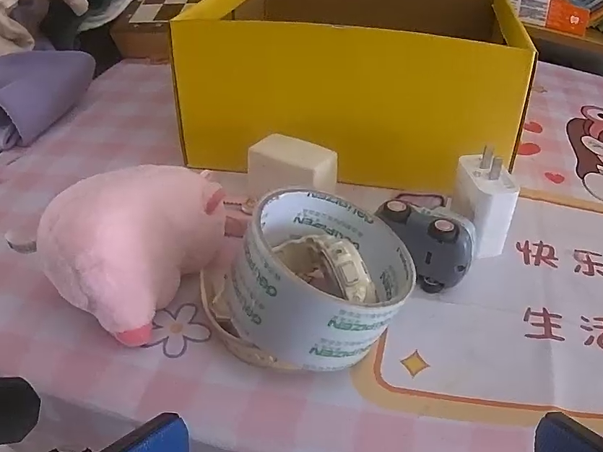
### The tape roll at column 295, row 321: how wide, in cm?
around 7.2 cm

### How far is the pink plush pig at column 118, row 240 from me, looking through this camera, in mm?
around 236 mm

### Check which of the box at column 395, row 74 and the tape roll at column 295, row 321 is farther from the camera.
the box

